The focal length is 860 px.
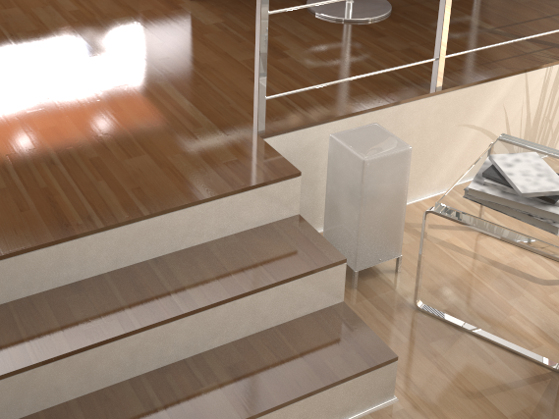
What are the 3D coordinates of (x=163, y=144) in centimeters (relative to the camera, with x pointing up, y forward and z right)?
(20, 277, -37)

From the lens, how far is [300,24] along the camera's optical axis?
3707 millimetres

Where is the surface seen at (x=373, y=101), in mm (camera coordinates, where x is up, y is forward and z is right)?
(382, 3095, 337)

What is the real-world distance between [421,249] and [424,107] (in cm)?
65

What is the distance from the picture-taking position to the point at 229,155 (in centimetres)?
273

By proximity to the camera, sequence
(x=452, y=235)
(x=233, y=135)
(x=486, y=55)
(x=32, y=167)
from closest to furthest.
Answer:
(x=32, y=167)
(x=233, y=135)
(x=452, y=235)
(x=486, y=55)

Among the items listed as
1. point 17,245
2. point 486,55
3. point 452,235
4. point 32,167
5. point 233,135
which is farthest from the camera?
point 486,55

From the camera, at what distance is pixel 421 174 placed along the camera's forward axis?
3359mm

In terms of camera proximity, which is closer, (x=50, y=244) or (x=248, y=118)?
(x=50, y=244)

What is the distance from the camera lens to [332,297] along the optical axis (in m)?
2.63

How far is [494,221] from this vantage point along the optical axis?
2.60 metres

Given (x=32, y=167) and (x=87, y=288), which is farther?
(x=32, y=167)

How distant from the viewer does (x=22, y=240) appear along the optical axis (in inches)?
90.9

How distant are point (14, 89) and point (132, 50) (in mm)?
546

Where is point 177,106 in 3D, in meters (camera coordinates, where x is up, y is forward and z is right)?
(0.35, 3.00, -0.36)

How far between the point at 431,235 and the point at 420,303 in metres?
0.40

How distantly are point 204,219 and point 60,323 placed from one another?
515 mm

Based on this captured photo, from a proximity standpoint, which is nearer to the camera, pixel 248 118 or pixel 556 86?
pixel 248 118

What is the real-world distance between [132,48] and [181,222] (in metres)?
1.17

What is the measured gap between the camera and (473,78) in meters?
3.30

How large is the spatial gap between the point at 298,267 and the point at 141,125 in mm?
752

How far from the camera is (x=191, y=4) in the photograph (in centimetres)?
387

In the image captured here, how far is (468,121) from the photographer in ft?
11.0
